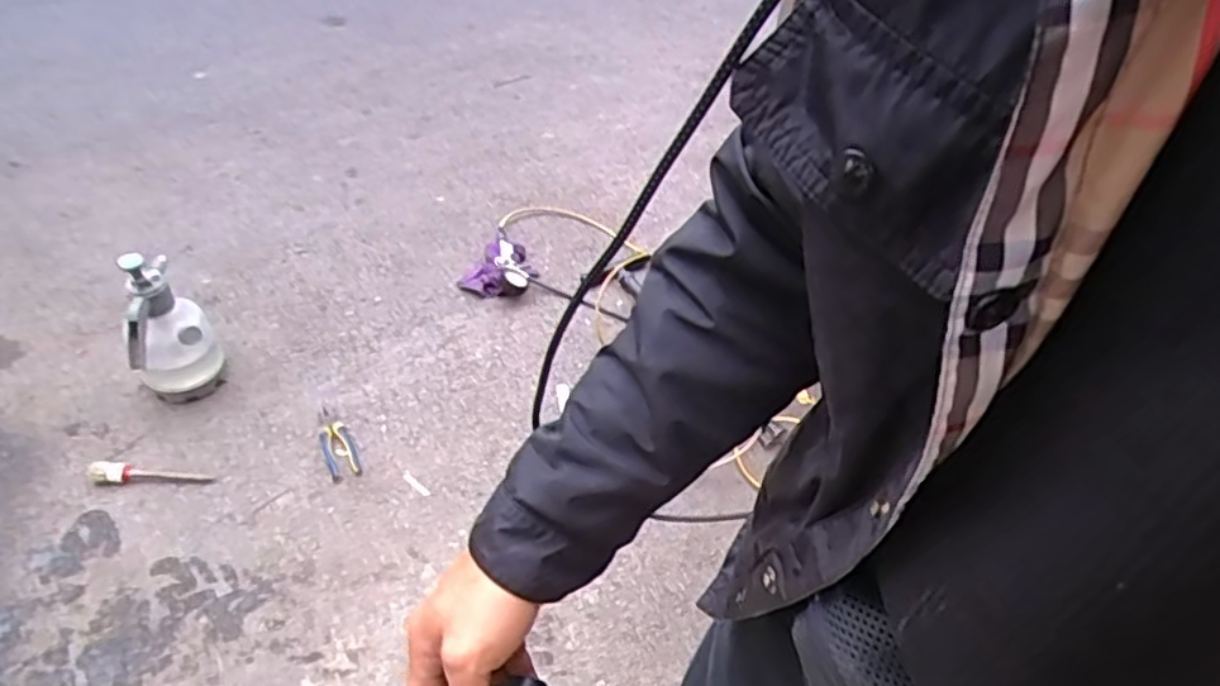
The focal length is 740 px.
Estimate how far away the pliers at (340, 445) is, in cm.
150.7
